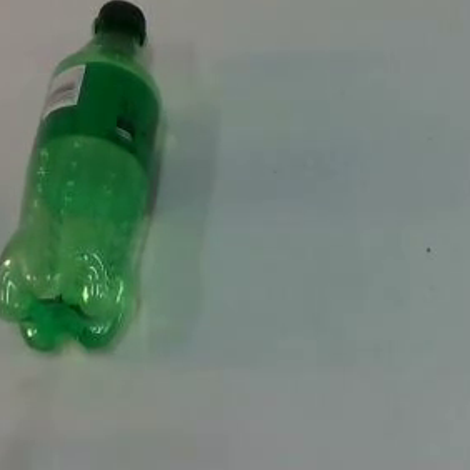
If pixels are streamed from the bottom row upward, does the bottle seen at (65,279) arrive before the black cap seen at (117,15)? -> yes
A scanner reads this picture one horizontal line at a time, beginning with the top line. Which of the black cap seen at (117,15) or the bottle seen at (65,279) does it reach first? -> the black cap
